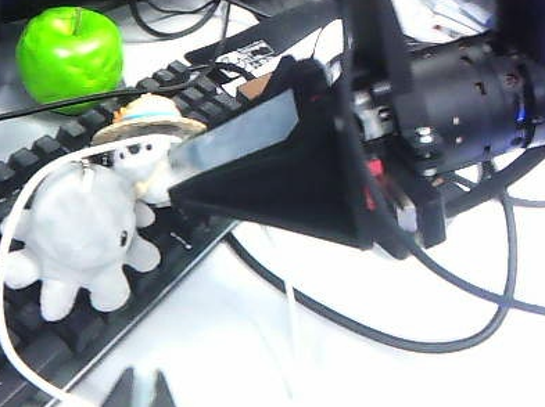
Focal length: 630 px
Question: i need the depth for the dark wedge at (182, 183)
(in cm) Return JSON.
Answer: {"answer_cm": 28.4}

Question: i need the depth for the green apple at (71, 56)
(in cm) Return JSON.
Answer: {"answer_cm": 45.8}

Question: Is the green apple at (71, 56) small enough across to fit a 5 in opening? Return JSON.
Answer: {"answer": true}

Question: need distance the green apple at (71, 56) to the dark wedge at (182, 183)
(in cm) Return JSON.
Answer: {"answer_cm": 21.0}

